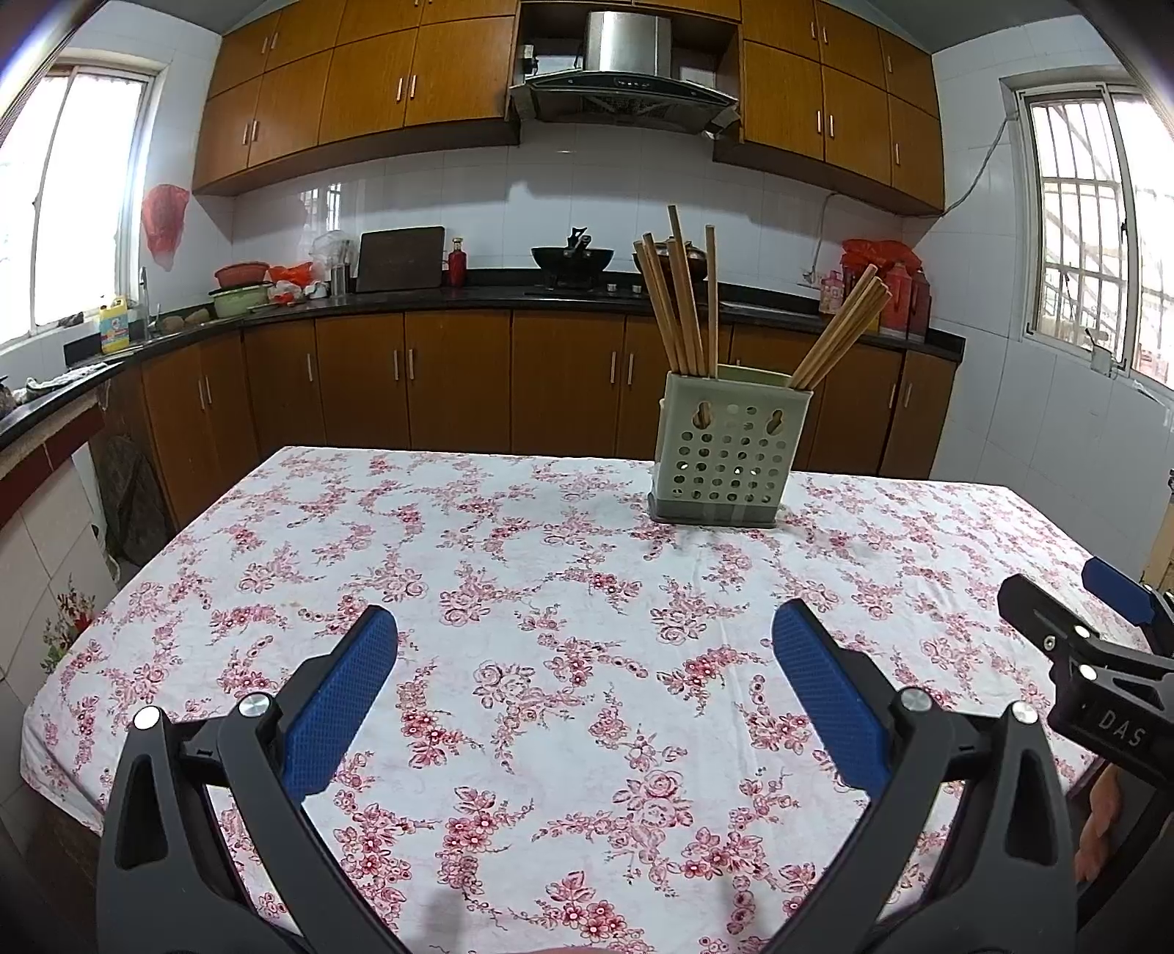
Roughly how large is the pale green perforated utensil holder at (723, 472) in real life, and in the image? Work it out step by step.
Physical size ≈ 15.6 cm
Edges: (718, 525), (740, 367)
Size in pixels = √((740 - 718)² + (525 - 367)²) = 160 px
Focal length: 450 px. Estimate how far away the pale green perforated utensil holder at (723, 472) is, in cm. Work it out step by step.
Distance = focal length × physical size / size in pixels = 450 × 15.6 / 160 = 43.9 cm
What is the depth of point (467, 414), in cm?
157.2
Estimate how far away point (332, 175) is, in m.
1.615
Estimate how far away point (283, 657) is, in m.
0.230
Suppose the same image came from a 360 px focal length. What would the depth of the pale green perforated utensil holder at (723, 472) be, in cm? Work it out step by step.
Distance = focal length × physical size / size in pixels = 360 × 15.6 / 160 = 35.1 cm
